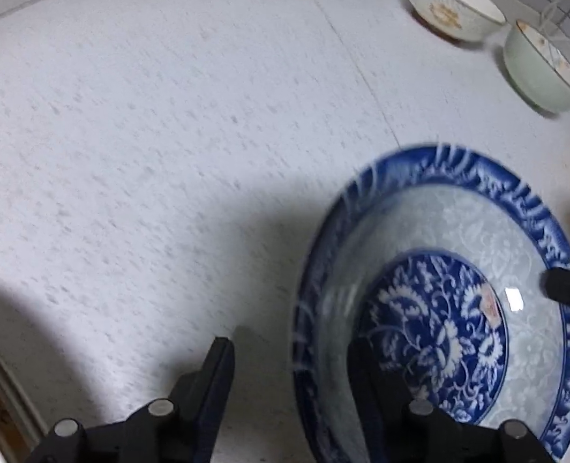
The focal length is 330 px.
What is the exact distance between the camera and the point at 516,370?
0.142m

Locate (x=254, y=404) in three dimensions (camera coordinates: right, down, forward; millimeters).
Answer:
(-13, 72, 123)

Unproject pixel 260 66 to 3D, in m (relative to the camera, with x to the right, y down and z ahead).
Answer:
(-0.016, -0.108, 0.196)

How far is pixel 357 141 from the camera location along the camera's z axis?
185mm

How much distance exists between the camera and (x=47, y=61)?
0.172 metres

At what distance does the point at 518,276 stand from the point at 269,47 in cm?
21.5

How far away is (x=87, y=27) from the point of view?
19.1cm

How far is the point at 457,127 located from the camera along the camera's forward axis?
0.213 metres

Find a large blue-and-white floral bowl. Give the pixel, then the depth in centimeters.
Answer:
(445,315), 14.7 centimeters

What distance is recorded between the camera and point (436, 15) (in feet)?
0.782

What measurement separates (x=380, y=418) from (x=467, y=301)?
10.9 cm

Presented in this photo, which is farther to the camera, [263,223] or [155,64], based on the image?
[155,64]

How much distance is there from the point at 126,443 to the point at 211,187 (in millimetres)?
121

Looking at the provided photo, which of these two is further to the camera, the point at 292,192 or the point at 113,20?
the point at 113,20

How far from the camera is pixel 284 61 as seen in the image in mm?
201

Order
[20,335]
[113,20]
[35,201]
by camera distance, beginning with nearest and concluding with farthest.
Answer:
[20,335]
[35,201]
[113,20]

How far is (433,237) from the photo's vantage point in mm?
152

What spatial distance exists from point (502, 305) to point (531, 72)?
246mm
